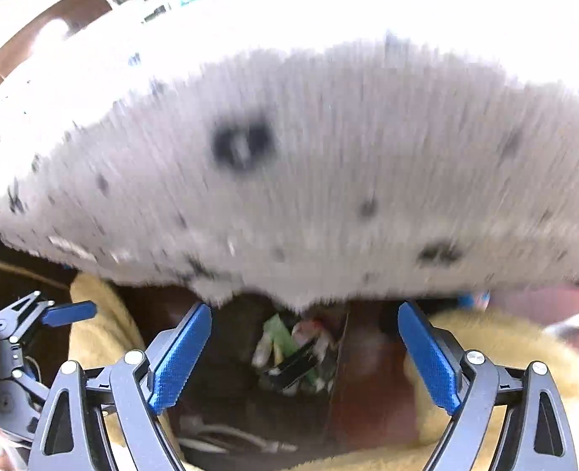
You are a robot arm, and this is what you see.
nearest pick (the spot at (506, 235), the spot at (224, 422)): The spot at (506, 235)
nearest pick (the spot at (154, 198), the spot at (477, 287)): The spot at (154, 198)
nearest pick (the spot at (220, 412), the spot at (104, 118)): The spot at (104, 118)
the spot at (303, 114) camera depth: 3.5 inches
